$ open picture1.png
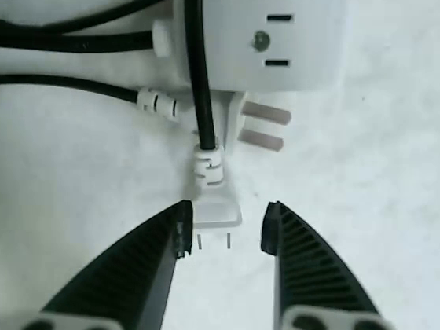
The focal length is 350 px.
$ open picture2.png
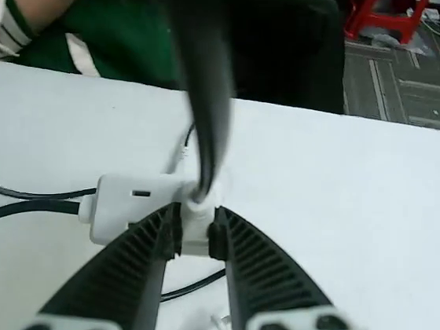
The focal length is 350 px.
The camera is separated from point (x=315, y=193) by 329 mm.
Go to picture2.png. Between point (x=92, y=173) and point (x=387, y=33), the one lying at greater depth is point (x=387, y=33).
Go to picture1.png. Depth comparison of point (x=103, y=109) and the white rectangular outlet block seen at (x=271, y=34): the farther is point (x=103, y=109).
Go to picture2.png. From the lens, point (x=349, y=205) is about 325 mm away.
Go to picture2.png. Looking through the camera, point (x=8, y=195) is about 274 mm away.
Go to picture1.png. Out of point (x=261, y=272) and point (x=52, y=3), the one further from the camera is point (x=261, y=272).
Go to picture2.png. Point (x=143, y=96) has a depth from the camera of 382 mm.
